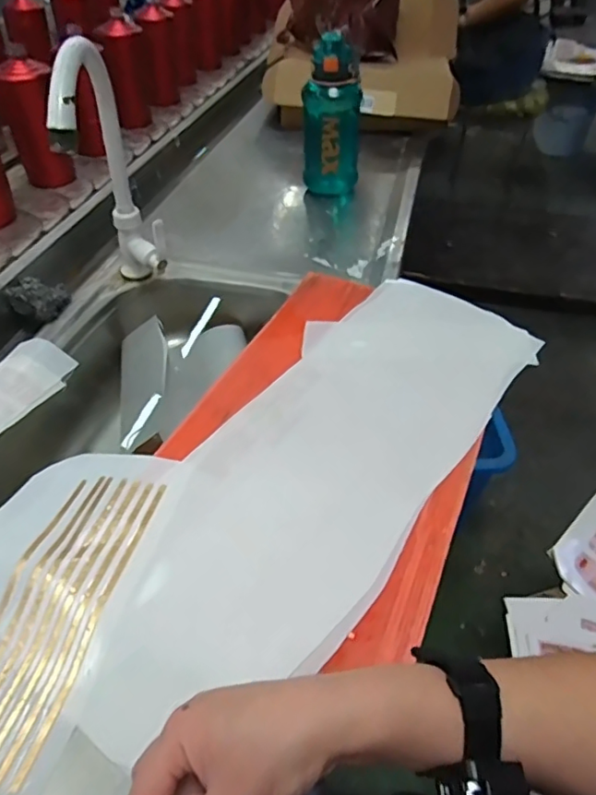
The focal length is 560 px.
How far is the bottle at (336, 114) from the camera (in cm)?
91.7
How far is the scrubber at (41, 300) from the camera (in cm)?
70.5
